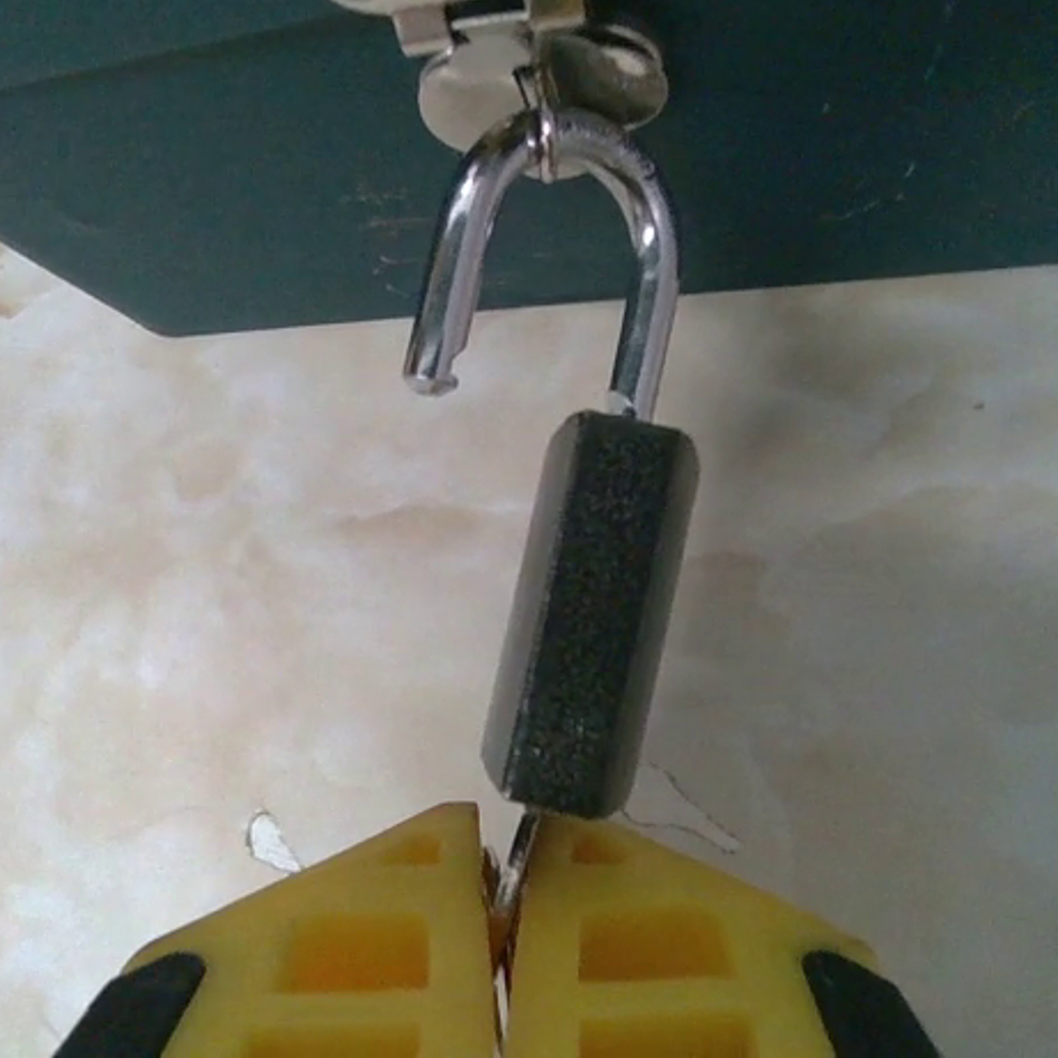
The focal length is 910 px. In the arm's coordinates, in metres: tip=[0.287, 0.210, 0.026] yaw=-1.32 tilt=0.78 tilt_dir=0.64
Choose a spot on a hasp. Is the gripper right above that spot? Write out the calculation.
Hasp: pixel (508, 37)
Spot straight below the gripper: (541, 843)
Offset right in the picture: about 0.015 m (as if seen from straight overhead; perspective puts the point's pixel left of the landing spot)
Offset up in the picture: about 0.064 m
Picture right, in the arm's axes = (cos(yaw), sin(yaw)) = (cos(-1.32), sin(-1.32)) = (0.248, -0.969)
Picture up, in the arm's axes = (-sin(yaw), cos(yaw)) = (0.969, 0.248)
Move = offset right * picture right + offset up * picture up = 0.015 * (0.248, -0.969) + 0.064 * (0.969, 0.248) = (0.066, 0.001) m
New position = tip + move = (0.287, 0.210) + (0.066, 0.001) = (0.353, 0.211) m
Distance to move = sqrt(0.066^2 + 0.001^2) = 0.066 m
Lined up (within 0.02 m)? 0.066 >= 0.02, so no
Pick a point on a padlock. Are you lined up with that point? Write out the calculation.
Padlock: pixel (593, 613)
Spot straight below the gripper: (541, 843)
Offset right in the picture: about 0.019 m
Offset up in the picture: about 0.020 m
Picture right, in the arm's axes = (cos(yaw), sin(yaw)) = (cos(-1.32), sin(-1.32)) = (0.248, -0.969)
Picture up, in the arm's axes = (-sin(yaw), cos(yaw)) = (0.969, 0.248)
Move = offset right * picture right + offset up * picture up = 0.019 * (0.248, -0.969) + 0.020 * (0.969, 0.248) = (0.024, -0.013) m
New position = tip + move = (0.287, 0.210) + (0.024, -0.013) = (0.311, 0.197) m
Distance to move = sqrt(0.024^2 + (-0.013)^2) = 0.027 m
Lined up (within 0.02 m)? 0.027 >= 0.02, so no
